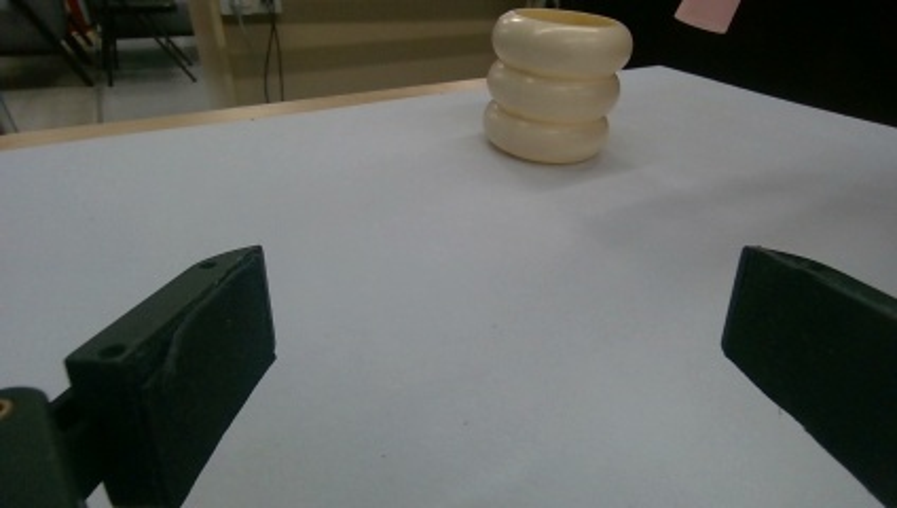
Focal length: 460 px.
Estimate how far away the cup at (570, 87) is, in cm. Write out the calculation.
Real size ~ 10.0 cm
Edge pixels: (486, 78), (619, 93)
Size in the image = sqrt((619 - 486)**2 + (93 - 78)**2) = 134 px
Distance = focal length * real size / size in the image = 460 * 10.0 / 134 = 34.3 cm
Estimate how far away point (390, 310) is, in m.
0.212
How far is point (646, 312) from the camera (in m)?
0.222
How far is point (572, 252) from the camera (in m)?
0.260
